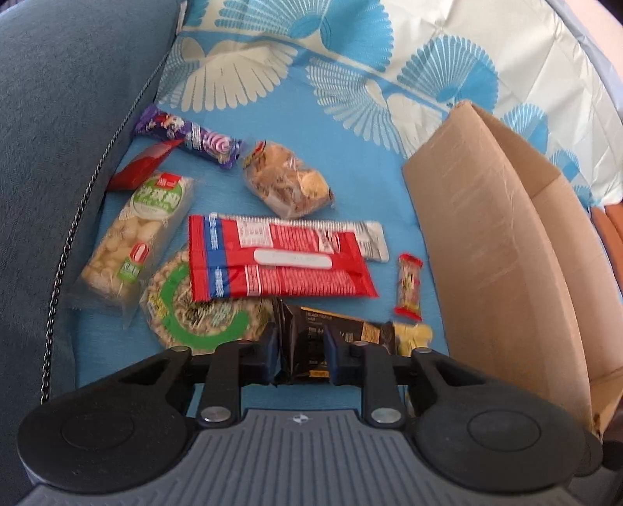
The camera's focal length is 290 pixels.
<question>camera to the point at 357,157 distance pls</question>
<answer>329 mm</answer>
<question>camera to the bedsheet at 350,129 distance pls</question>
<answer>355 mm</answer>
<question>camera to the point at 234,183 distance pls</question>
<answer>246 mm</answer>
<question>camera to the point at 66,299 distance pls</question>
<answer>138 mm</answer>
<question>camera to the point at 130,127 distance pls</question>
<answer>223 mm</answer>
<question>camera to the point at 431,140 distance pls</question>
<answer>292 mm</answer>
